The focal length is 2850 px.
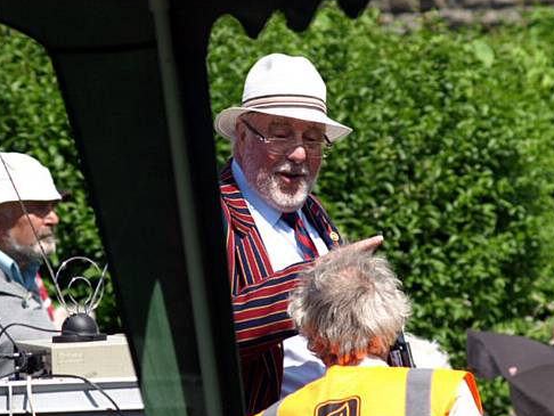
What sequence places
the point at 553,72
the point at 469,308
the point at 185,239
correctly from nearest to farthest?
the point at 185,239 → the point at 469,308 → the point at 553,72

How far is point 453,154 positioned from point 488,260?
22.9 inches

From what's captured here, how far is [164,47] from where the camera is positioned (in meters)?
5.18

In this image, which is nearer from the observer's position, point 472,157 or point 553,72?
point 472,157

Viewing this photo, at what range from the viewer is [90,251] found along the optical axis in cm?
1349

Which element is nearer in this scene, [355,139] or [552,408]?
[552,408]

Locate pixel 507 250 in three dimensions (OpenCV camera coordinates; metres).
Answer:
(1.11, 0.20, 13.66)

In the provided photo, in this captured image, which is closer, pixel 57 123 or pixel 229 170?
pixel 229 170

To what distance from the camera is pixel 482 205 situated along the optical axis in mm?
13771

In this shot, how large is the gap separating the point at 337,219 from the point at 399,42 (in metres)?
1.93

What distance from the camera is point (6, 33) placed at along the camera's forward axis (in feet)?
50.5

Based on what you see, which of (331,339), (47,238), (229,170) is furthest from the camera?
(47,238)

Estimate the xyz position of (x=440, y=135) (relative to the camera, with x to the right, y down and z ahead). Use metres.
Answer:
(0.80, -0.36, 13.97)

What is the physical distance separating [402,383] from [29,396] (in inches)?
33.8

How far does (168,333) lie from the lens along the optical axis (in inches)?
205

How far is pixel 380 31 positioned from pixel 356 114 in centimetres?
238

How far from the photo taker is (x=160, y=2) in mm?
5173

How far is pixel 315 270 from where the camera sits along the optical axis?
672 cm

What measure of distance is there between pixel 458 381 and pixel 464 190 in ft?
24.8

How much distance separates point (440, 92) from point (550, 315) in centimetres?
126

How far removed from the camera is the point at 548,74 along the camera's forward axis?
54.9 ft

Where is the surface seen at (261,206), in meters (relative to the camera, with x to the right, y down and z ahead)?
(-0.04, 0.00, 7.69)

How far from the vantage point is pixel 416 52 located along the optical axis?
14709 mm
